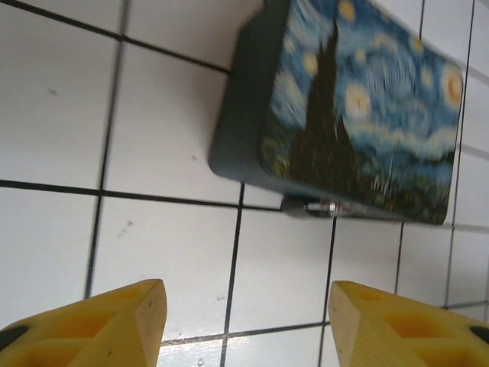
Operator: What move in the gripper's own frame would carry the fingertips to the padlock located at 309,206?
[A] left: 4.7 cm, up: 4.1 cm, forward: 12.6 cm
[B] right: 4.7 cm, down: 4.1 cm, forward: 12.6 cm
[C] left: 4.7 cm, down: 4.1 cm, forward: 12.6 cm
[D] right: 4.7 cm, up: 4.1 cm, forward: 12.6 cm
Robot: B
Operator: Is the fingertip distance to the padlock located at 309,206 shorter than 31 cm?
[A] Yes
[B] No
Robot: A
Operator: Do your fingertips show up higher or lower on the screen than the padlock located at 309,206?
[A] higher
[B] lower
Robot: B
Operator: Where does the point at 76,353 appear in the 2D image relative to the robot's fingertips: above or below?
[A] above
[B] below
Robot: B
